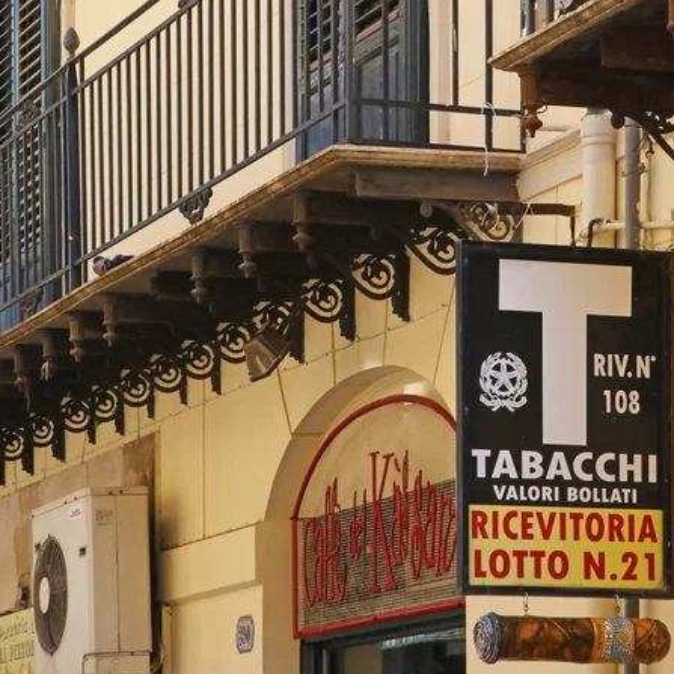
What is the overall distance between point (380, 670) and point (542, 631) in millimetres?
3452

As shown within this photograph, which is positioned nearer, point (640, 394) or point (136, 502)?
point (640, 394)

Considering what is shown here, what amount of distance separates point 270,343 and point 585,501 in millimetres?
3489

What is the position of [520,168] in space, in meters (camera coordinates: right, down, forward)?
(0.67, -0.61, 8.45)

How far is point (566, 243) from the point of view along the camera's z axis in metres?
8.13

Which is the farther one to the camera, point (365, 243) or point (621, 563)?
point (365, 243)

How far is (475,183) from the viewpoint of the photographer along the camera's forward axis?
845 centimetres

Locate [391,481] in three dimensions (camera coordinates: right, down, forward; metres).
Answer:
(0.23, 0.62, 9.91)

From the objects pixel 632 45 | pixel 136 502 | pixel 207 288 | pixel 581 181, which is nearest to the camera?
pixel 632 45

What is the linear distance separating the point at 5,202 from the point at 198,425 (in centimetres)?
157

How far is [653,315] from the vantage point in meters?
7.12

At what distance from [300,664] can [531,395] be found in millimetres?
3978

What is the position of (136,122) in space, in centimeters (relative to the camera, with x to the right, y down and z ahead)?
(-90, -96, 1042)

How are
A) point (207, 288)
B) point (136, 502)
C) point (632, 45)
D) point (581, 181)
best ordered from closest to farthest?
point (632, 45) < point (581, 181) < point (207, 288) < point (136, 502)

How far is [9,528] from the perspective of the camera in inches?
560

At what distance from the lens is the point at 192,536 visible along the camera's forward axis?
1150cm

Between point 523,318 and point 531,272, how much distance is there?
0.47 feet

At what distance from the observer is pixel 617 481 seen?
7.01 metres

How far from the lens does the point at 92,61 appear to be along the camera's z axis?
13.1 metres

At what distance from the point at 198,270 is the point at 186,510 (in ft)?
8.24

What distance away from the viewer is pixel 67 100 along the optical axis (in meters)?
11.0

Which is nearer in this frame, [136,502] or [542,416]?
[542,416]

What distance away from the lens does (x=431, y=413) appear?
9542mm
